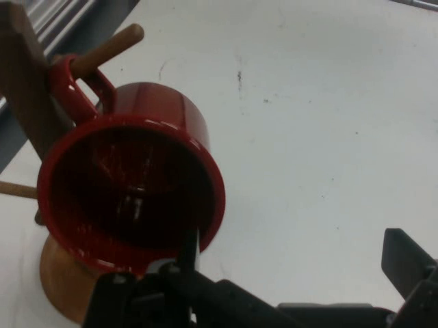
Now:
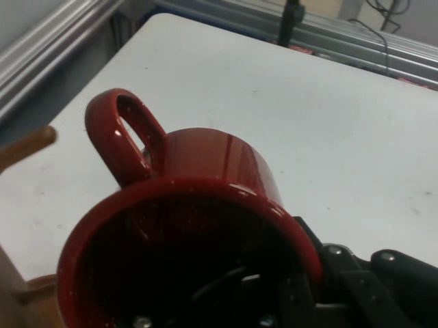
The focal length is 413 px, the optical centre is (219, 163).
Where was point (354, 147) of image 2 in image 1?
[381, 76]
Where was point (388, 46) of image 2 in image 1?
out of view
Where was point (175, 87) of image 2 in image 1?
[204, 25]
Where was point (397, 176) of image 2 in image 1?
[423, 101]
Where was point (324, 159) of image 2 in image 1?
[352, 88]
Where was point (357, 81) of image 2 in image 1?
[384, 11]
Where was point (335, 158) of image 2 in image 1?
[362, 86]
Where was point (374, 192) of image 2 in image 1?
[401, 117]
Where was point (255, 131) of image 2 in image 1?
[283, 64]
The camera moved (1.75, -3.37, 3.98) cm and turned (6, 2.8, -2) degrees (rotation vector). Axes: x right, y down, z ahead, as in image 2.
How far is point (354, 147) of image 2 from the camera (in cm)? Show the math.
Match in image 1: (381, 76)
Lens distortion: small
Corrected for the turn = (381, 76) rotated by (-6, -2.8, 2) degrees = (358, 127)
Disparity in y = 127 - 147 = -20 px
Pixels from centre = 127 - 163 = -36 px
Depth = (focal length * move down - pixels from centre * move ahead) / disparity = (413 * (-3.37) - (-36) * 3.98) / (-20) = (-1391.81 - (-143.28)) / (-20) = -1248.53 / (-20) = 62.4 cm
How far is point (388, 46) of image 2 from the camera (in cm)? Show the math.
Match in image 1: out of view, so can't triangulate
Depth ≈ 80.8 cm
